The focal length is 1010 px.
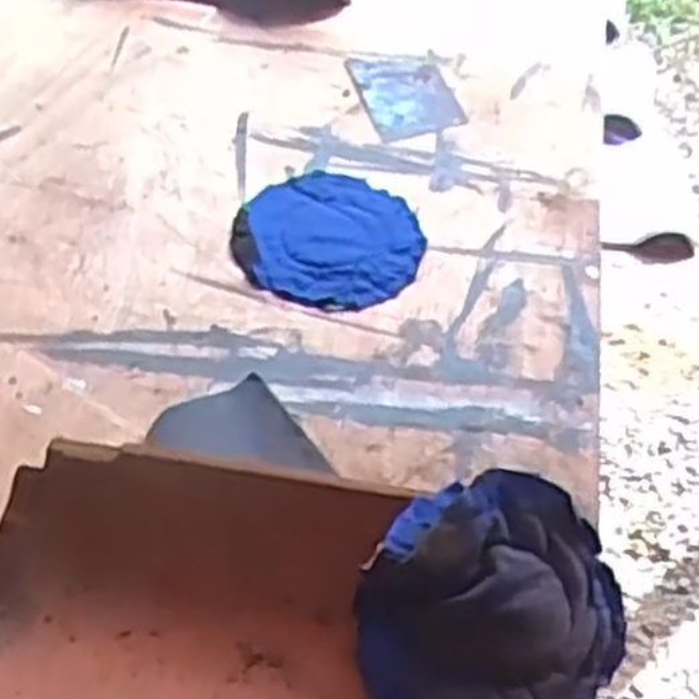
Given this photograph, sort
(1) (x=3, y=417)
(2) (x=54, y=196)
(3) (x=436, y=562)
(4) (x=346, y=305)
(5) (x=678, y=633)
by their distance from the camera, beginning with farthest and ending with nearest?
(5) (x=678, y=633)
(2) (x=54, y=196)
(4) (x=346, y=305)
(1) (x=3, y=417)
(3) (x=436, y=562)

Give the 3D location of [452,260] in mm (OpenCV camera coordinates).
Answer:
(90, -77, 882)

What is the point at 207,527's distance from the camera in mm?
593

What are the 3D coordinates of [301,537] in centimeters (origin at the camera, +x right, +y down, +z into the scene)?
(-2.8, 11.0, 58.5)

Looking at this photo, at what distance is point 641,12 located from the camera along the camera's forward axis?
2.654 m

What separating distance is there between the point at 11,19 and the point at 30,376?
1.754 feet

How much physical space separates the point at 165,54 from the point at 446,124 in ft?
1.007

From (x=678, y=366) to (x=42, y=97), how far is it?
1272 mm

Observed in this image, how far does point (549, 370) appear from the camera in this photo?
0.804 metres

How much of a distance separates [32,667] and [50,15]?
0.807 m

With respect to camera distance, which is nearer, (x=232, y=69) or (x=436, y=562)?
(x=436, y=562)

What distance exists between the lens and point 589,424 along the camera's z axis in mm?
767

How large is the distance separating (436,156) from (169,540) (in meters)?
0.526

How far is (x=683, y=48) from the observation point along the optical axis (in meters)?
2.581

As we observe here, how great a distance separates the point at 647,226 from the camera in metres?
2.065

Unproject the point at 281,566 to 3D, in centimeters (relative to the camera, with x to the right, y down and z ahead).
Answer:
(-4.0, 12.7, 58.5)

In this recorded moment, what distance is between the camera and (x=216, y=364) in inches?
31.18

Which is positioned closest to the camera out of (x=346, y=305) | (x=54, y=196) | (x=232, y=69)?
(x=346, y=305)

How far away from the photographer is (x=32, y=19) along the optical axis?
3.684 ft

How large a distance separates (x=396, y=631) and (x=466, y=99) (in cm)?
63.1

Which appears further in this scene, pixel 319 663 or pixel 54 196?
pixel 54 196

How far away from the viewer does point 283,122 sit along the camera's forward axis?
3.302 ft

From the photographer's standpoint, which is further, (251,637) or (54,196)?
(54,196)
